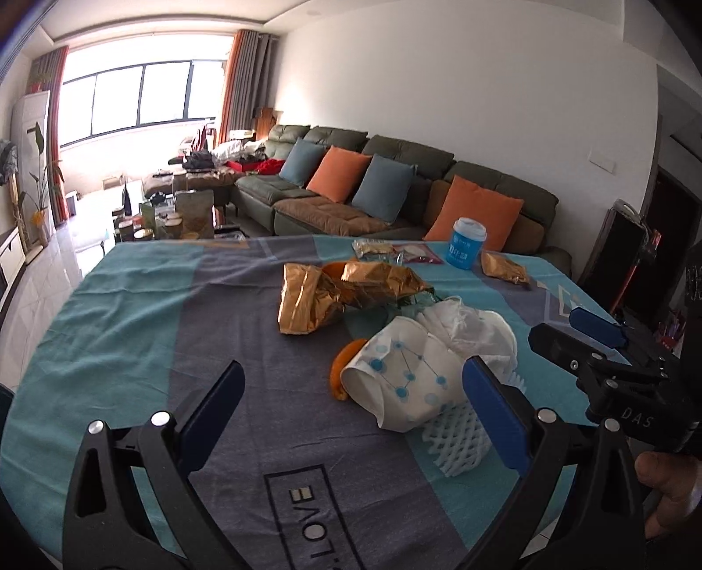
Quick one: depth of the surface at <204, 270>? 28.6 centimetres
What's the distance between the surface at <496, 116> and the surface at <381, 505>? 189.8 centimetres
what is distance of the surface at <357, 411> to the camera 17.9 centimetres
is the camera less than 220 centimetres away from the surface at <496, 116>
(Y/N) Y
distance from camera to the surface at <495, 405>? 7.7 centimetres
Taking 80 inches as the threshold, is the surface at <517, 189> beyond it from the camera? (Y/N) N
